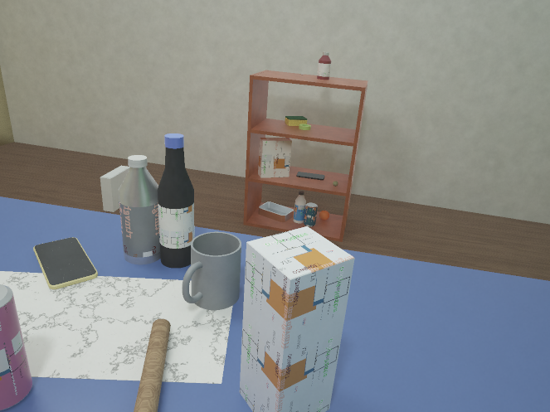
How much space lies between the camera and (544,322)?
655 mm

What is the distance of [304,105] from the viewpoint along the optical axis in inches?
105.04

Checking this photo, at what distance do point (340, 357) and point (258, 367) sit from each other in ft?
0.533

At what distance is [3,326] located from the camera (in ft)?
1.380

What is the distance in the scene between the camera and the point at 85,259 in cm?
72.1

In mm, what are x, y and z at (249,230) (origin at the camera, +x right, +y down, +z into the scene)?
(-138, 130, 2224)

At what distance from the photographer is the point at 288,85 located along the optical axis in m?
2.644

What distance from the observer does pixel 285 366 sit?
39.9 cm

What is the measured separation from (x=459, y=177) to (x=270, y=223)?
128.2 centimetres

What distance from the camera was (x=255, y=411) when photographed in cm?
46.6

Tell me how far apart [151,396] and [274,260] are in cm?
21.9

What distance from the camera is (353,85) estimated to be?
73.89 inches

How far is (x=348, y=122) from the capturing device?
263.8 centimetres

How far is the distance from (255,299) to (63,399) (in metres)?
0.259

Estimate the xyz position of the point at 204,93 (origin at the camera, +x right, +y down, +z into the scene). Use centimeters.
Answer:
(-48.0, -77.0, 280.2)

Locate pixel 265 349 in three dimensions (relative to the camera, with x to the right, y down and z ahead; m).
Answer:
(-0.009, 0.145, 0.417)
